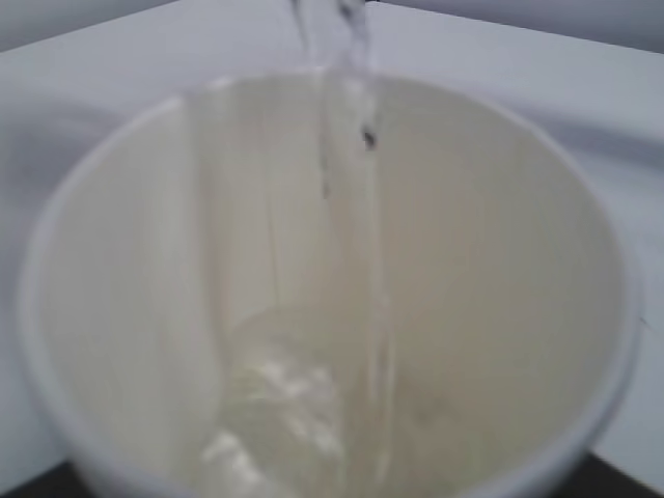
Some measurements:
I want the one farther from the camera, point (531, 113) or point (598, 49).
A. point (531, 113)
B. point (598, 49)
B

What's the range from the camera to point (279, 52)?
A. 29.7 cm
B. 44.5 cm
B

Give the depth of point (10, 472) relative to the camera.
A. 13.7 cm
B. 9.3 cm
A

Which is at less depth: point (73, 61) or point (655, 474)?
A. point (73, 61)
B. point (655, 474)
B

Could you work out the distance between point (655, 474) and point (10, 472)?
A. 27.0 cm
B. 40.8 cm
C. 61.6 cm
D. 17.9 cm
D

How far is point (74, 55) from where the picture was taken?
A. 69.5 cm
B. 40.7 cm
B

